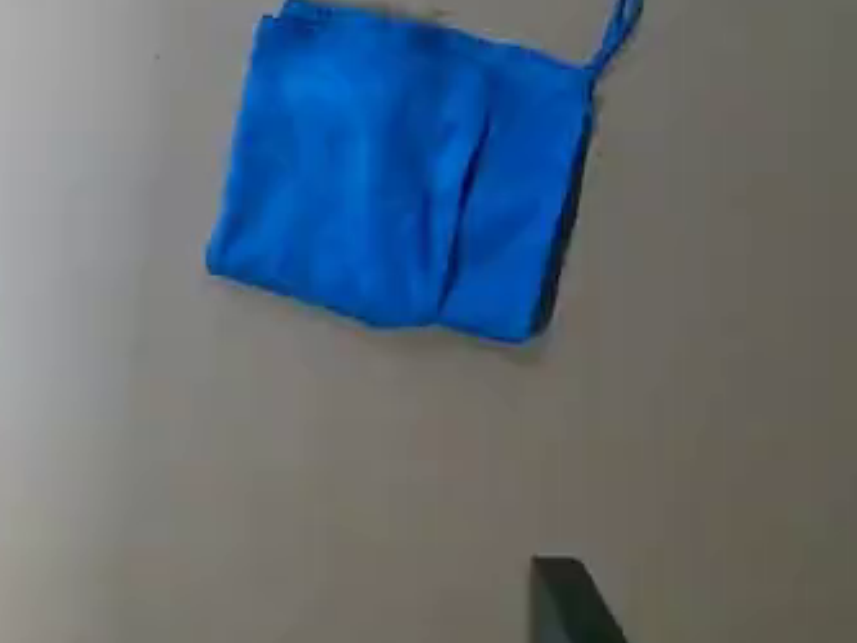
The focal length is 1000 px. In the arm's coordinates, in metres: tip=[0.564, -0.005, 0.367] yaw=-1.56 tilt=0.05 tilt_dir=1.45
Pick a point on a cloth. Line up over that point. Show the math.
Cloth: pixel (405, 150)
Where the gripper would land: (314, 251)
Offset right in the image ≈ 0.045 m
Offset up in the image ≈ 0.051 m
Image right, in the arm's axes = (cos(yaw), sin(yaw)) = (cos(-1.56), sin(-1.56)) = (0.011, -1.000)
Image up, in the arm's axes = (-sin(yaw), cos(yaw)) = (1.000, 0.011)
Move = offset right × image right + offset up × image up = 0.045 × (0.011, -1.000) + 0.051 × (1.000, 0.011) = (0.051, -0.044) m
Goal = tip + move = (0.564, -0.005) + (0.051, -0.044) = (0.615, -0.049) m
Length of the move = √(0.051² + (-0.044)²) = 0.067 m
Lined up to begin with (within 0.02 m)? 0.067 ≥ 0.02, so no
